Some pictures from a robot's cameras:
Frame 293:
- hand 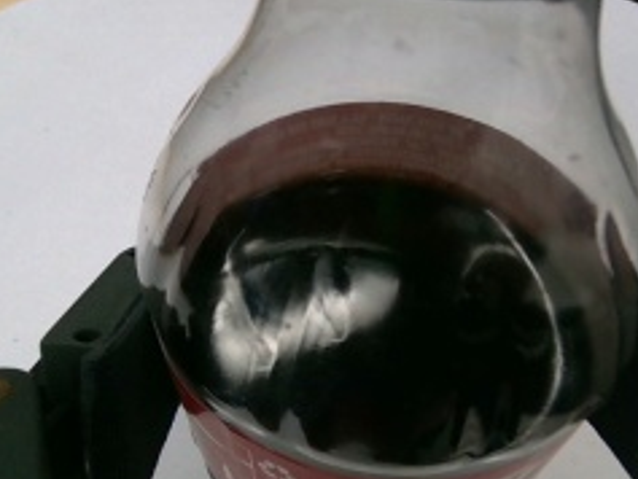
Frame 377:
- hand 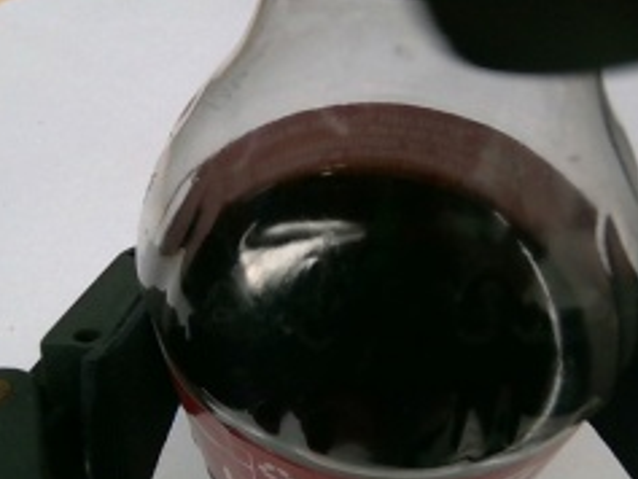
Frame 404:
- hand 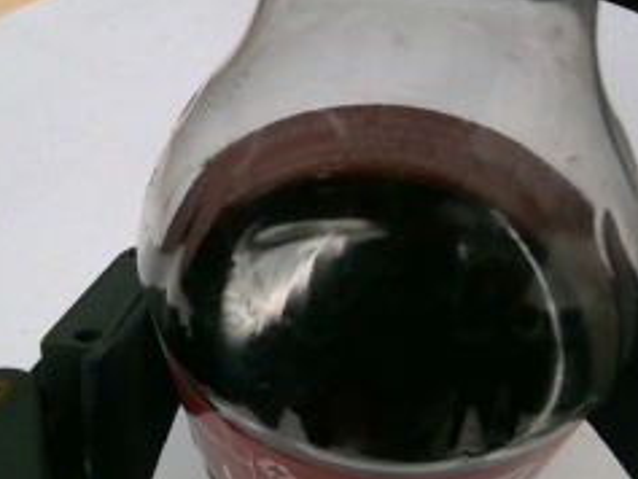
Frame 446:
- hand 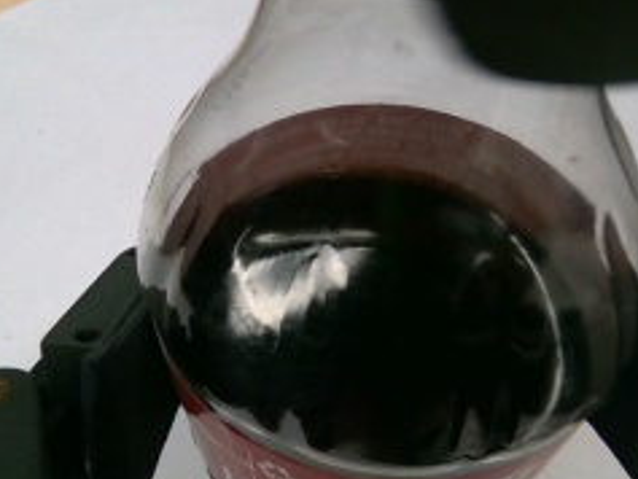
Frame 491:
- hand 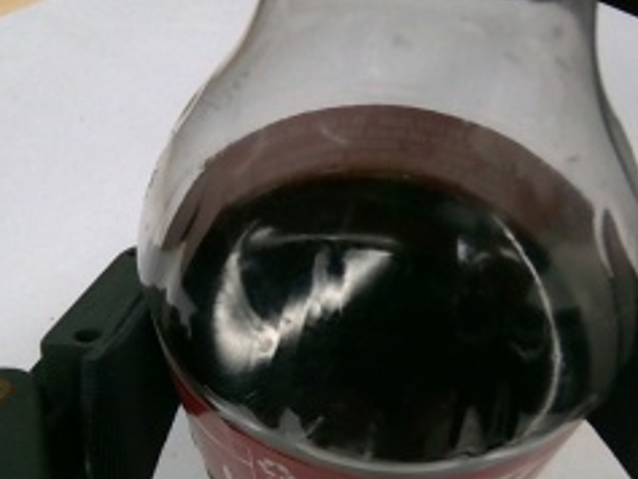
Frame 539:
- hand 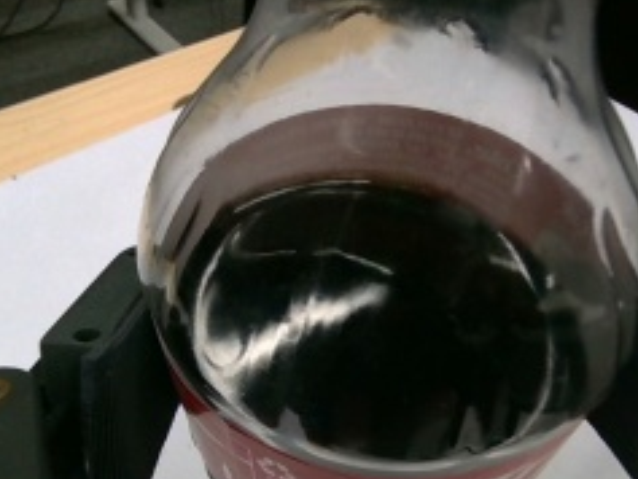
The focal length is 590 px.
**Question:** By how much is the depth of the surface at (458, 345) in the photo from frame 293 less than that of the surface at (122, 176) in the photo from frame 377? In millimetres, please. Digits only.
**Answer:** 216

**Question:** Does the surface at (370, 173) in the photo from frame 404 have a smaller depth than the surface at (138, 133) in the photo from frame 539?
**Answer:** yes

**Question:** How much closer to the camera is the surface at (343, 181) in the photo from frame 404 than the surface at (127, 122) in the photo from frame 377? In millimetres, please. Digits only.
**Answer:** 239

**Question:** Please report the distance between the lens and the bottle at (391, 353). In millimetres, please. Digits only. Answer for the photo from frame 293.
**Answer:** 61

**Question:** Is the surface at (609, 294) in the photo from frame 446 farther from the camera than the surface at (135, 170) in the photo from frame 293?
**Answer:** no

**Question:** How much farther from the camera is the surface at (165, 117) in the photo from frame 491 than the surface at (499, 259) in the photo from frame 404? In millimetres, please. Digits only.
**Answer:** 247

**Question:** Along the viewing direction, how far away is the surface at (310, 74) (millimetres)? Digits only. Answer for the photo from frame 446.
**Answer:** 64

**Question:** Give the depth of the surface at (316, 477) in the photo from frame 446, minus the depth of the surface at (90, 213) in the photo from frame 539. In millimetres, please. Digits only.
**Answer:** -266

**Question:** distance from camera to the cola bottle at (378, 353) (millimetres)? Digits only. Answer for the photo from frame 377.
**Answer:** 63

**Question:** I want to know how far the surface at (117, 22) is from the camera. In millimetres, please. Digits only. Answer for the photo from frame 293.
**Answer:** 357

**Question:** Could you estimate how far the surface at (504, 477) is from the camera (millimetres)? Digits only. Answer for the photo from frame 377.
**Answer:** 68

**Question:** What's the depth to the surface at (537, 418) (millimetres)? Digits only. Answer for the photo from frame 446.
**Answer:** 64

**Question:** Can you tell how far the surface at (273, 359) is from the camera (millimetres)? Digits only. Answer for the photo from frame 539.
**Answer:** 64

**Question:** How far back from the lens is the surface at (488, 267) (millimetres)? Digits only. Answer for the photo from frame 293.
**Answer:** 62

